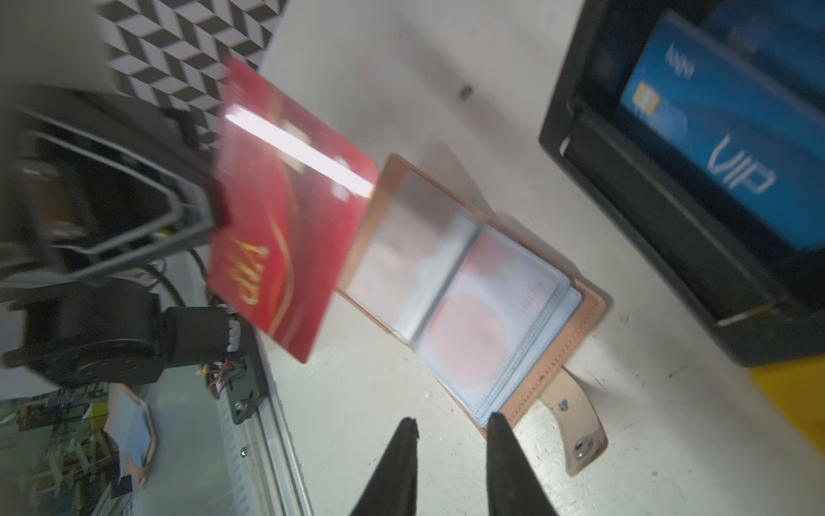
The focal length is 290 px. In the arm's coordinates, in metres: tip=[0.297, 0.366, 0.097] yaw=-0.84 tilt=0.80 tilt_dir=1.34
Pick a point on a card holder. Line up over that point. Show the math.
Card holder: pixel (591, 313)
Spot straight below the gripper: (503, 385)
Offset right in the picture ≈ 0.047 m
Offset up in the picture ≈ 0.037 m
Picture right, in the arm's axes = (cos(yaw), sin(yaw)) = (cos(-0.84), sin(-0.84)) = (0.667, -0.745)
Picture up, in the arm's axes = (-sin(yaw), cos(yaw)) = (0.745, 0.667)
Move = offset right · picture right + offset up · picture up = 0.047 · (0.667, -0.745) + 0.037 · (0.745, 0.667) = (0.059, -0.010) m
Goal = tip + move = (0.297, 0.366) + (0.059, -0.010) = (0.356, 0.356) m
Length of the move = √(0.059² + (-0.010)²) = 0.060 m
Lined up to begin with (within 0.02 m)? 0.060 ≥ 0.02, so no
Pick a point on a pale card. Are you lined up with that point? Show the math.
Pale card: pixel (473, 339)
Spot straight below the gripper: (503, 385)
Offset right in the picture ≈ -0.017 m
Offset up in the picture ≈ 0.023 m
Picture right, in the arm's axes = (cos(yaw), sin(yaw)) = (cos(-0.84), sin(-0.84)) = (0.667, -0.745)
Picture up, in the arm's axes = (-sin(yaw), cos(yaw)) = (0.745, 0.667)
Move = offset right · picture right + offset up · picture up = -0.017 · (0.667, -0.745) + 0.023 · (0.745, 0.667) = (0.006, 0.028) m
Goal = tip + move = (0.297, 0.366) + (0.006, 0.028) = (0.303, 0.394) m
Length of the move = √(0.006² + 0.028²) = 0.029 m
Lined up (within 0.02 m)? 0.029 ≥ 0.02, so no
